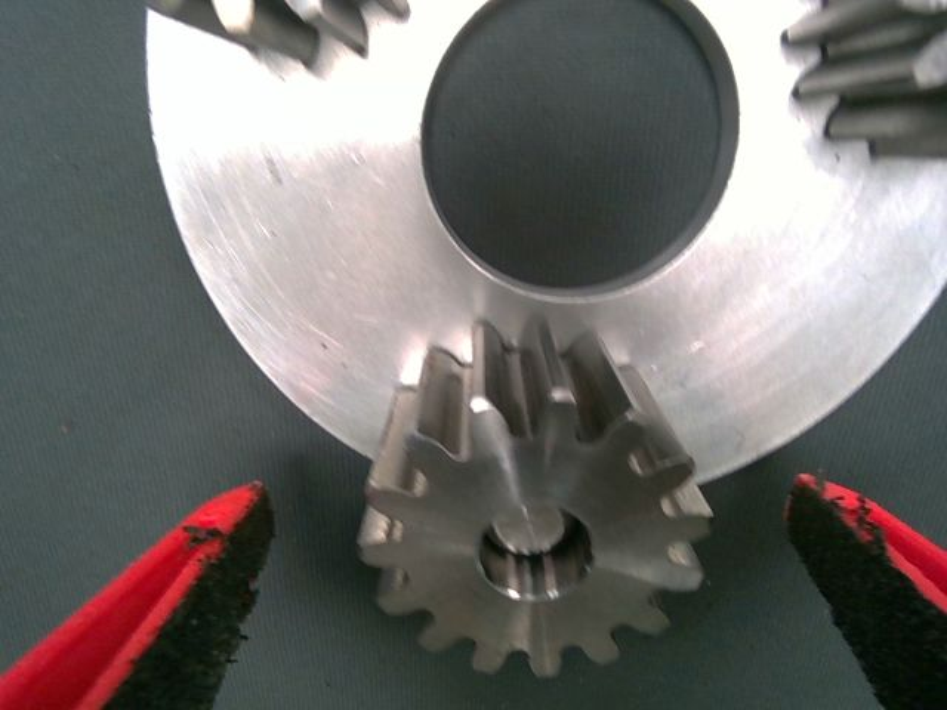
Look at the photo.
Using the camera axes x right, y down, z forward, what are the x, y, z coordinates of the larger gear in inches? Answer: 0.3, 0.9, 3.1
